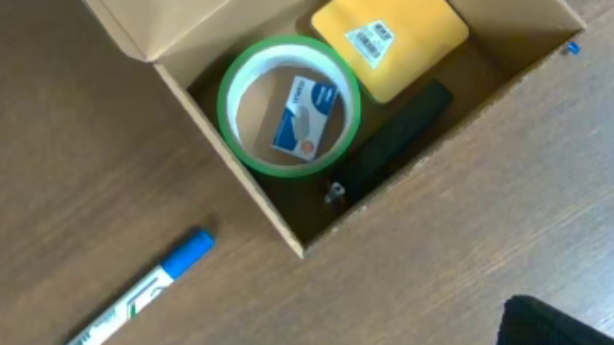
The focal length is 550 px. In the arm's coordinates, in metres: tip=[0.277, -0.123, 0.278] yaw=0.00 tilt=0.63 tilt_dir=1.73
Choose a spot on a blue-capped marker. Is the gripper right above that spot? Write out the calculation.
Blue-capped marker: pixel (193, 249)
Where the gripper would land: (286, 250)
Offset right in the image ≈ -0.062 m
Offset up in the image ≈ 0.000 m
Image right, in the arm's axes = (cos(yaw), sin(yaw)) = (cos(0.00), sin(0.00)) = (1.000, 0.000)
Image up, in the arm's axes = (-sin(yaw), cos(yaw)) = (0.000, 1.000)
Move = offset right × image right + offset up × image up = -0.062 × (1.000, 0.000) + 0.000 × (0.000, 1.000) = (-0.062, 0.000) m
Target = tip + move = (0.277, -0.123) + (-0.062, 0.000) = (0.215, -0.123) m
Length of the move = √((-0.062)² + 0.000²) = 0.062 m
Lined up (within 0.02 m)? 0.062 ≥ 0.02, so no
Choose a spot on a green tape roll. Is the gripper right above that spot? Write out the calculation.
Green tape roll: pixel (295, 51)
Where the gripper would land: (286, 250)
Offset right in the image ≈ 0.009 m
Offset up in the image ≈ 0.128 m
Image right, in the arm's axes = (cos(yaw), sin(yaw)) = (cos(0.00), sin(0.00)) = (1.000, 0.000)
Image up, in the arm's axes = (-sin(yaw), cos(yaw)) = (0.000, 1.000)
Move = offset right × image right + offset up × image up = 0.009 × (1.000, 0.000) + 0.128 × (0.000, 1.000) = (0.009, 0.128) m
Target = tip + move = (0.277, -0.123) + (0.009, 0.128) = (0.286, 0.005) m
Length of the move = √(0.009² + 0.128²) = 0.128 m
Lined up (within 0.02 m)? 0.128 ≥ 0.02, so no
